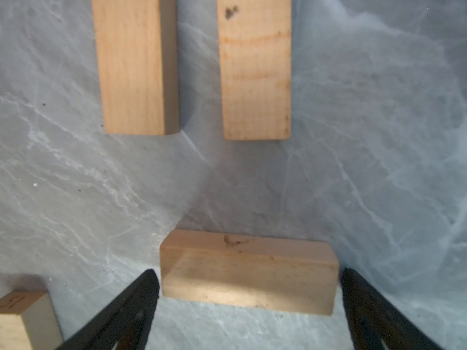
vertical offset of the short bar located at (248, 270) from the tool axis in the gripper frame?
Approximately 1.2 centimeters up.

